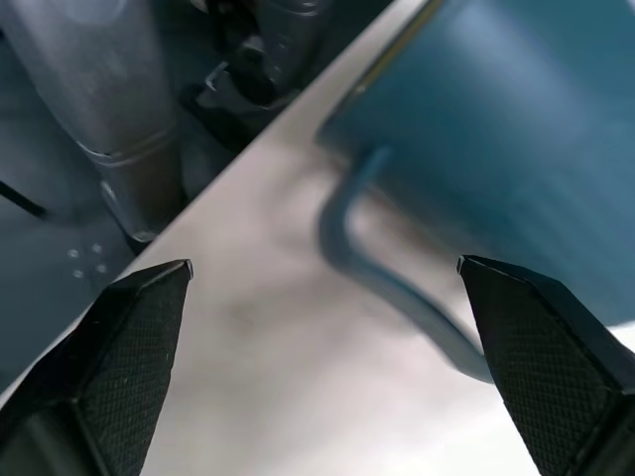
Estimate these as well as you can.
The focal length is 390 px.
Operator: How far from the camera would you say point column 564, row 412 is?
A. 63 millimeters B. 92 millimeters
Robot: A
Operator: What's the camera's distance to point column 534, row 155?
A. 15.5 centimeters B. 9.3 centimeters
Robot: B
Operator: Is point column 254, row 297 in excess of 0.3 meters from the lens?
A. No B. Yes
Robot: A
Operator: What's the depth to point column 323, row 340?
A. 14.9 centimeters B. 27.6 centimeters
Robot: A
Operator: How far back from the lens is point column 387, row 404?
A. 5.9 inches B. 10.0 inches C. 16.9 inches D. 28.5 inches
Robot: A
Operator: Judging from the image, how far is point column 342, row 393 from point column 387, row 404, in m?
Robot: 0.018 meters
